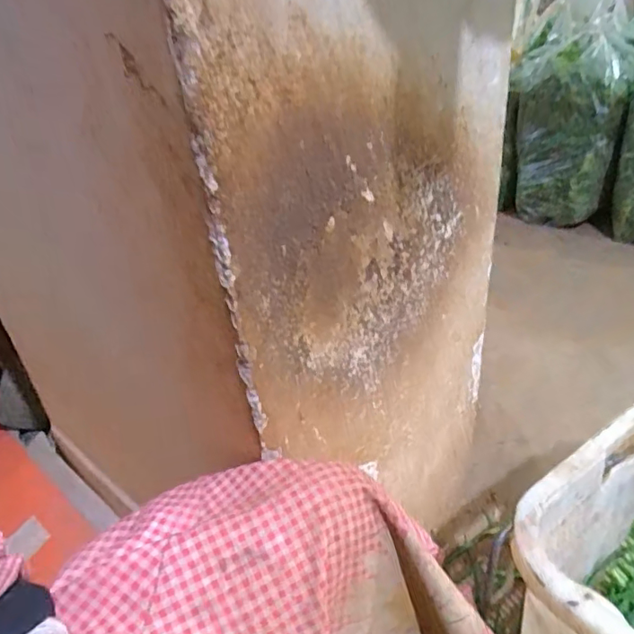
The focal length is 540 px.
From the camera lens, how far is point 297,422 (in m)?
0.438

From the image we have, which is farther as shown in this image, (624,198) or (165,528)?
(624,198)

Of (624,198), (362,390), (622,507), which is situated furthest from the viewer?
(624,198)

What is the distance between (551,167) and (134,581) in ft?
5.471

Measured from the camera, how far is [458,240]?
21.79 inches

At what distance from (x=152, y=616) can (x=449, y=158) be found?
0.434 m

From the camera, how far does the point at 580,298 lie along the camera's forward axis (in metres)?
1.381

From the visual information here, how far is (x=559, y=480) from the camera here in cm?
49.3

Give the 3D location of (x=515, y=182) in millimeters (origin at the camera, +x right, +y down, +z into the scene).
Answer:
(657, -442, 1778)

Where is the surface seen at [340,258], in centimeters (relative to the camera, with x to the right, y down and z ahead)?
(1.9, -4.4, 41.6)

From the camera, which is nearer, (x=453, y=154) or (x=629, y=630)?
(x=629, y=630)

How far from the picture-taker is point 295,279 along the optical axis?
388 millimetres

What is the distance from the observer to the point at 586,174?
5.243ft

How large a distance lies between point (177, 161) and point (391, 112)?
0.177 metres

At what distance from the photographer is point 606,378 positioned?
1.079m

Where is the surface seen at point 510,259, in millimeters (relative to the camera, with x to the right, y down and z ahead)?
(581, -172, 1595)

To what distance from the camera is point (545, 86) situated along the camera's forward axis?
1598 millimetres

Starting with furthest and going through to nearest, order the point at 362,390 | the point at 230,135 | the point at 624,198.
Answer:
the point at 624,198, the point at 362,390, the point at 230,135

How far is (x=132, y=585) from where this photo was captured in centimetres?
35.8

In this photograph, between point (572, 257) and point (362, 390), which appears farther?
point (572, 257)

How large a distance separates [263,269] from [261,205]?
0.139 feet

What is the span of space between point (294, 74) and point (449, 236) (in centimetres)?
25.7

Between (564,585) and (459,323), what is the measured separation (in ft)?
0.986
